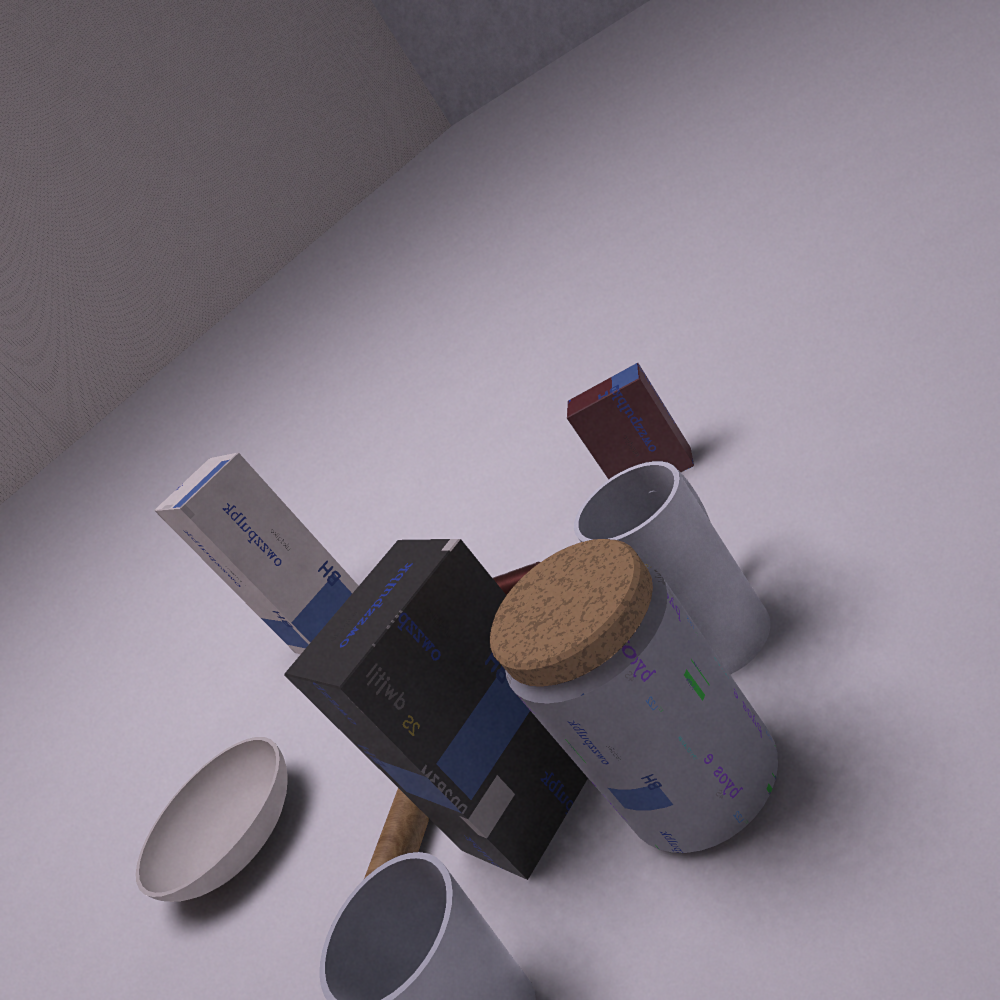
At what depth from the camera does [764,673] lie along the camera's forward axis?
0.483 meters

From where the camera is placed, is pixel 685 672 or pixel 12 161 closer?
pixel 685 672

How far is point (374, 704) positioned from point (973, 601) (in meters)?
0.299

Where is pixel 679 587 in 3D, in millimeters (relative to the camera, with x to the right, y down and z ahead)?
(95, 46, 468)

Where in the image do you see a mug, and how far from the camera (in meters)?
[680,554], 0.461 meters

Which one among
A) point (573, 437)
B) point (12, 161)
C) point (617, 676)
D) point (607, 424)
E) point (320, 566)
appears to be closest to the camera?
point (617, 676)

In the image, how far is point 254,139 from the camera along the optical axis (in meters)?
4.255

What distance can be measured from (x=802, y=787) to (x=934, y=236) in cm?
53.9

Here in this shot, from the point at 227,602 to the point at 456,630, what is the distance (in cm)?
70.7

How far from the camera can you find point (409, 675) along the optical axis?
0.426m

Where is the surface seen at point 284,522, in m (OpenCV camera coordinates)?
(-0.190, 0.020, 0.778)

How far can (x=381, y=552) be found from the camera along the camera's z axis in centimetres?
91.8

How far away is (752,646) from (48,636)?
1.321m

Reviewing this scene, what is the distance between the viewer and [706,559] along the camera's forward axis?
18.50 inches

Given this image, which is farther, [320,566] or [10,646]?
[10,646]

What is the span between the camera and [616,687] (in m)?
0.365

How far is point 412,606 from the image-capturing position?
1.408 ft

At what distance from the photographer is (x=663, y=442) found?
2.230ft
